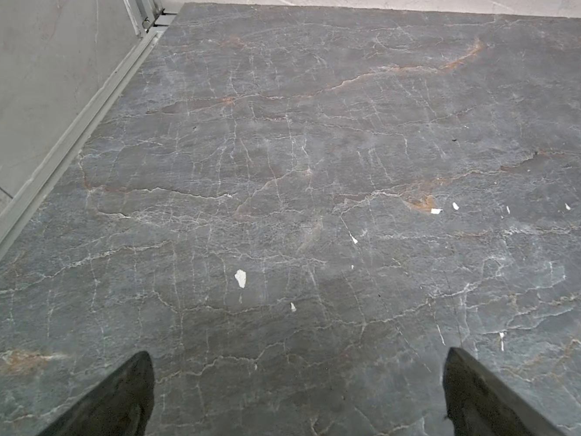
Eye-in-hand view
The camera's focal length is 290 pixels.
- How much further away from here is the spot at pixel (408, 41) than the spot at pixel (422, 156)? Roughly is fine. Tell me briefly.
- Looks like 93 mm.
- How much further away from here is the spot at pixel (108, 231) than the spot at pixel (452, 293)? Roughly is fine. Tell me briefly.
- Looks like 33 mm.
- Tell me the distance from the viewpoint to the spot at pixel (345, 85). Roughly is fine. Tell me briefly.
- 271 mm, roughly.
- What is the Euclidean distance between the spot at pixel (452, 293) and the spot at pixel (108, 231)? Roughly is fine. Tell me briefly.
- Just about 215 mm.
